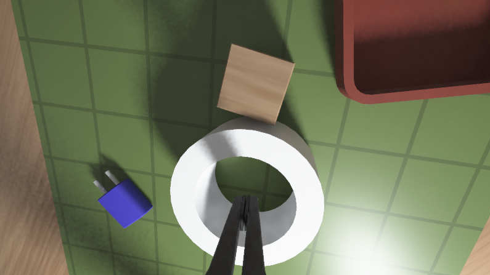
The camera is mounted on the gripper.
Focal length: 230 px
hand lateral shift for the cube ... Right by 0.6cm.
delta to the roll of tape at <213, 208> (gripper frame) ... Left by 3.2cm / down by 3.1cm / forward by 3.2cm.
Vertical TCP aim correction toward the cube (wrist cam) ... Up.
the cube along-axis offset from the jaw tips ... 2.1cm.
closer to gripper tips (the point at <147, 215>, the point at <446, 58>) ... The point at <147, 215>.
fingers to the charger forward along the approach axis ... 4.7cm.
the charger sideways correction ... Left by 12.2cm.
